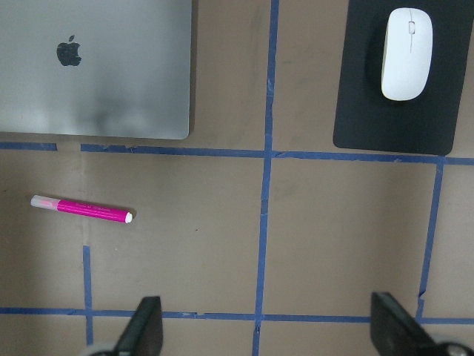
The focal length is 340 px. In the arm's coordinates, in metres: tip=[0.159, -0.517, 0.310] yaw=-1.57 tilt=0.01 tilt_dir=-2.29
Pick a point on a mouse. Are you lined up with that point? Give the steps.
Mouse: pixel (409, 35)
Going straight down, the gripper lands at: (246, 197)
Error right in the picture ≈ 0.201 m
Error up in the picture ≈ 0.203 m
Picture right, in the arm's axes = (cos(yaw), sin(yaw)) = (cos(-1.57), sin(-1.57)) = (0.001, -1.000)
Picture up, in the arm's axes = (-sin(yaw), cos(yaw)) = (1.000, 0.001)
Move = error right × picture right + error up × picture up = 0.201 × (0.001, -1.000) + 0.203 × (1.000, 0.001) = (0.203, -0.201) m
New position = tip + move = (0.159, -0.517) + (0.203, -0.201) = (0.362, -0.718) m
Length of the move = √(0.203² + (-0.201)²) = 0.286 m
Lined up (within 0.02 m)? 0.286 ≥ 0.02, so no
